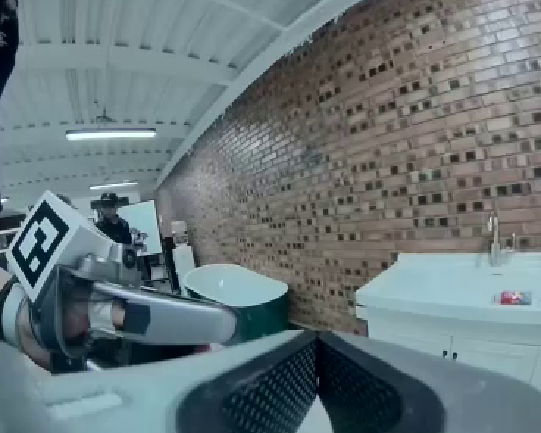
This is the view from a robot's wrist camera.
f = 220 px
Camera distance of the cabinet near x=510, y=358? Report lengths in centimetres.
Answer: 35.7 cm
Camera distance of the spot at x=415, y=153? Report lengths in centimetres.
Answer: 95.8 cm
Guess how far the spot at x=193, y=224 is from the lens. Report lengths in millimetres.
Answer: 3721 mm
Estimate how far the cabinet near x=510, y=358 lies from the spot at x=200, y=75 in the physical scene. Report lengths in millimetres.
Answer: 2996 mm
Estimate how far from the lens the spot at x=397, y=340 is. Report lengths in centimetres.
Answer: 69.6 cm
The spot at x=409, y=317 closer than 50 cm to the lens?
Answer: no
